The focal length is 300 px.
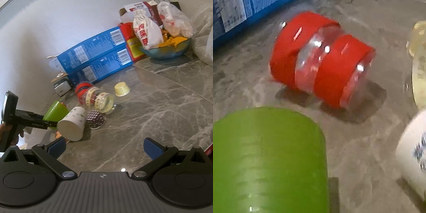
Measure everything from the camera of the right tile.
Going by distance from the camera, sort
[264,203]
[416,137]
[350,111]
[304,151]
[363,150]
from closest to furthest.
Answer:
[264,203] < [304,151] < [416,137] < [363,150] < [350,111]

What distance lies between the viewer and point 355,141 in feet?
0.76

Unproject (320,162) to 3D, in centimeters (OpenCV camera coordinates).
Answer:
(0.1, 2.7, 14.9)

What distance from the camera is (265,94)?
0.905 feet

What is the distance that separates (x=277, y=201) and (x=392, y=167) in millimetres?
115

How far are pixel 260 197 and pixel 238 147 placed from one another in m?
0.03

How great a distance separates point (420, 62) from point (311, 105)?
0.10 meters

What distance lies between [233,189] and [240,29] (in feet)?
0.91

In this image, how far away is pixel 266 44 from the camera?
0.34m

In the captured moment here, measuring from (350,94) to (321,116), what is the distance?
1.51 inches

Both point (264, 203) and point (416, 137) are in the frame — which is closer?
point (264, 203)

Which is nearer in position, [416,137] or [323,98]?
[416,137]

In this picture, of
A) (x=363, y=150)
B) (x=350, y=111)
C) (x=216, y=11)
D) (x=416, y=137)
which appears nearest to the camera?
(x=416, y=137)

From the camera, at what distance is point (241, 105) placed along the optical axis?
267mm

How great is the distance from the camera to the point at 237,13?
1.137 ft

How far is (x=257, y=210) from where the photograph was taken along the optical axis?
11.9cm

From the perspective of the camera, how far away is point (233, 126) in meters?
0.14

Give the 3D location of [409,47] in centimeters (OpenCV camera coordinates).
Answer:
(9.8, -6.6, 31.9)

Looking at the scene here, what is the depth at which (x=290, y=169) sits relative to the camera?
0.13 m

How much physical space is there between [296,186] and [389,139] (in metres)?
0.12

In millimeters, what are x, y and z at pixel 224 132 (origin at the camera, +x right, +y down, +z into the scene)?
(-46, 12, 142)

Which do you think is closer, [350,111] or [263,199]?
[263,199]

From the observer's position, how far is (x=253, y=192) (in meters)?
0.12
